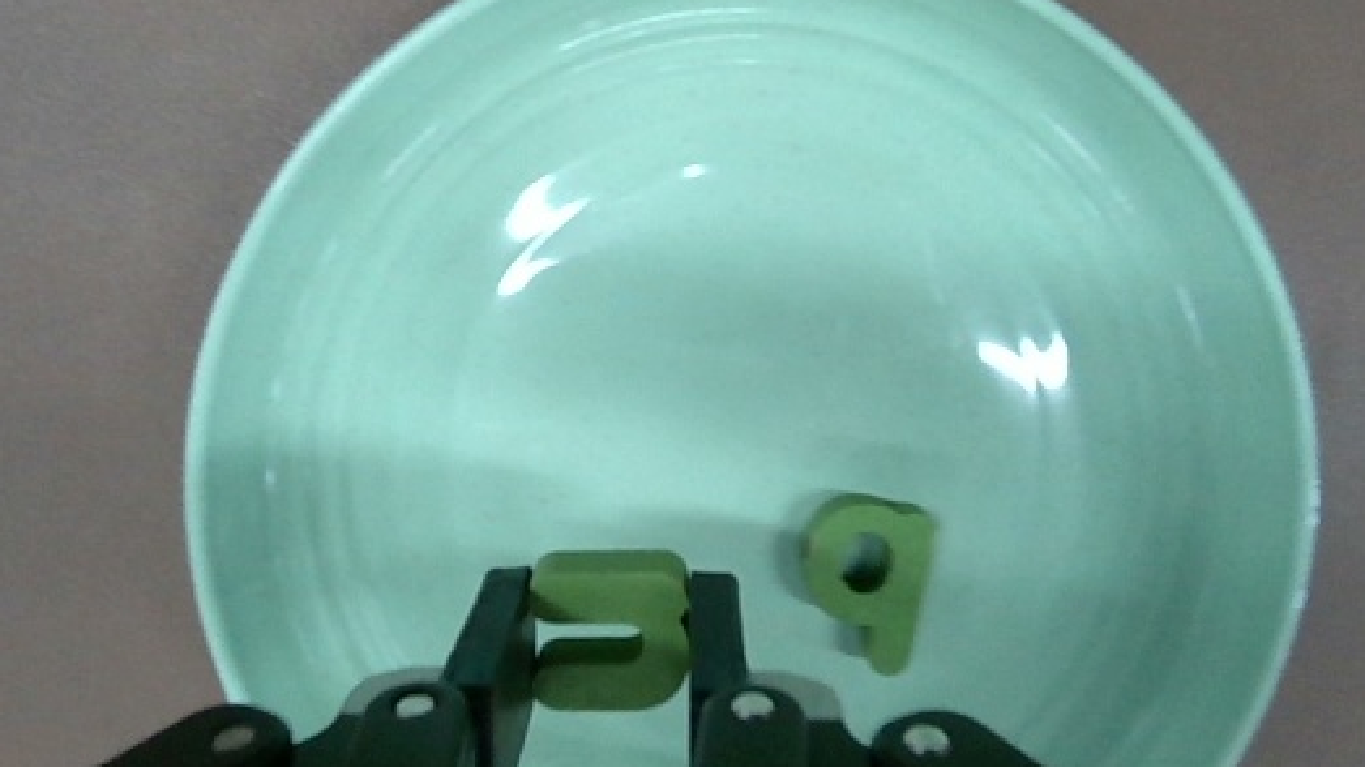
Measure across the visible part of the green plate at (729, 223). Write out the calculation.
True span ≈ 19.2 cm
Edge pixels: (226, 283), (1310, 424)
Apparent span = √((1310 - 226)² + (424 - 283)²) = 1093 px
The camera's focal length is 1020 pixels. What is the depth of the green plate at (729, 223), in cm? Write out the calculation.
Distance = focal length × true span / apparent span = 1020 × 19.2 / 1093 = 17.9 cm
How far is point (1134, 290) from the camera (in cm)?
19.3
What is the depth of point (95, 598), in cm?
20.1
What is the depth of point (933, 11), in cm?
18.2
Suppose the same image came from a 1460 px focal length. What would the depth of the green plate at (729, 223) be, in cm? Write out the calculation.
Distance = focal length × true span / apparent span = 1460 × 19.2 / 1093 = 25.6 cm
